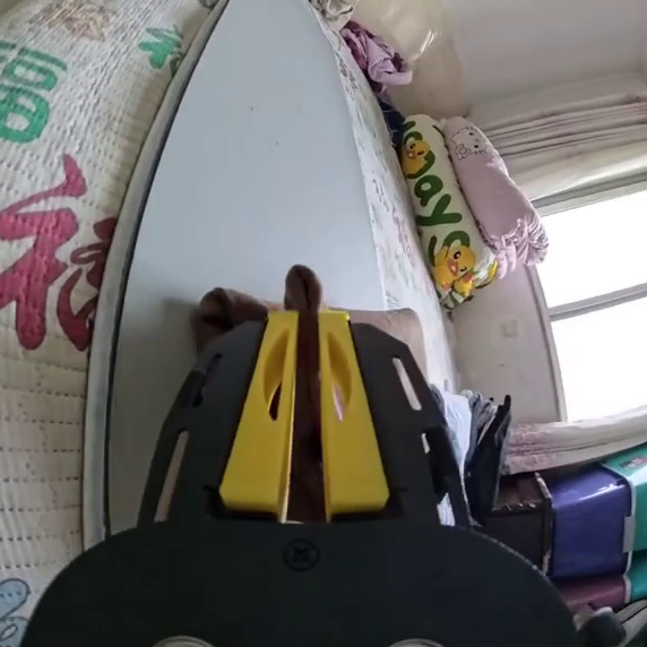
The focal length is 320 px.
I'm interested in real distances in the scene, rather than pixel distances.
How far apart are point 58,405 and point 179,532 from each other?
0.131 metres

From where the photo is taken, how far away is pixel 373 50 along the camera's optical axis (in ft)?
4.339

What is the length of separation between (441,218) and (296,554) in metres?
1.532

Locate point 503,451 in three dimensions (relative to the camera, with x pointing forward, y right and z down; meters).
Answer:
(1.011, 0.662, 0.474)

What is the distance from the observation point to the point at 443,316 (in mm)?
1613

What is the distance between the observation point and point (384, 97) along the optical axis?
5.383ft

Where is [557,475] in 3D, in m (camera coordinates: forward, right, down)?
(1.206, 1.138, 0.748)

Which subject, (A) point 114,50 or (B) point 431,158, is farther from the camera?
(B) point 431,158

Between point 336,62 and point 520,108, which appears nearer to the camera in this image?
point 336,62

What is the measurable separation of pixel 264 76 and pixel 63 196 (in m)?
0.363

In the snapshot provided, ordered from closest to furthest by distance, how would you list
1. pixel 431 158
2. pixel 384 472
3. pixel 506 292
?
1. pixel 384 472
2. pixel 431 158
3. pixel 506 292

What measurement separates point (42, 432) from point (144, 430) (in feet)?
0.184

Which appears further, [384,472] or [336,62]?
[336,62]

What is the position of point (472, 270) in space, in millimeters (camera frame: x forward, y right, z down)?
(1367, 689, -236)

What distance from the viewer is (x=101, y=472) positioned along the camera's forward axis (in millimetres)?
130

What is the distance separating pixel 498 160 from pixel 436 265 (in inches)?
26.04

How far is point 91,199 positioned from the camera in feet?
0.518

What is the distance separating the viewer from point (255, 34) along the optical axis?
1.213 ft

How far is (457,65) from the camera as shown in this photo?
65.45 inches

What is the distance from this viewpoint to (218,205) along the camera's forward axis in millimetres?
243

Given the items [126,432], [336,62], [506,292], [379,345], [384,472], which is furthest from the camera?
[506,292]

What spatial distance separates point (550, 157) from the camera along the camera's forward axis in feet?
5.306

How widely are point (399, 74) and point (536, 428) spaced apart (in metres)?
2.075
